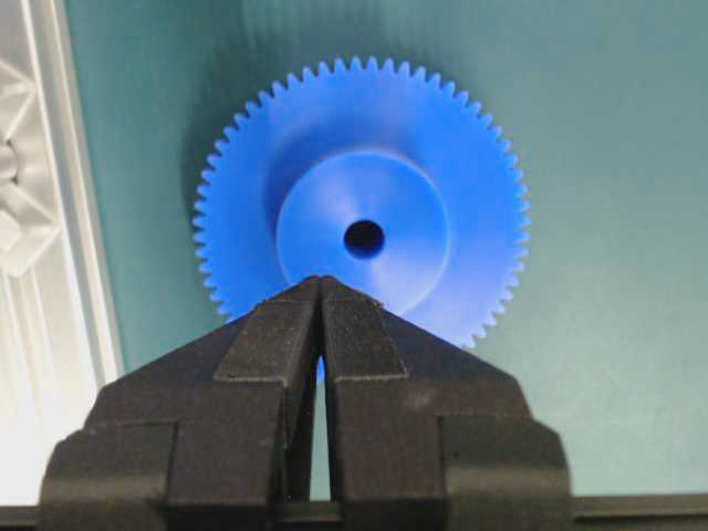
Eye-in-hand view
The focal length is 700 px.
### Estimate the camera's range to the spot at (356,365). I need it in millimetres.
105

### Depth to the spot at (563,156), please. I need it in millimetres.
229

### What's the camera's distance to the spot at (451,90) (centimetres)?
21.0

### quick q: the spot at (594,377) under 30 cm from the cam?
yes

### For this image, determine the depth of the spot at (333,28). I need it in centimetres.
21.8

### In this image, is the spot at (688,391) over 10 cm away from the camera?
yes

